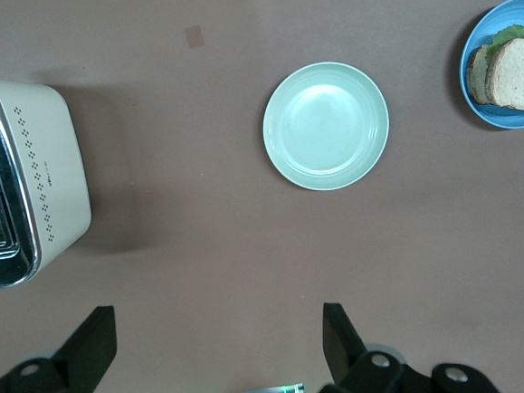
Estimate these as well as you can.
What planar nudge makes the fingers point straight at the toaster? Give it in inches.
9.6 inches to the left, 0.7 inches up.
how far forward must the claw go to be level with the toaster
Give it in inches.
About 9.2 inches.
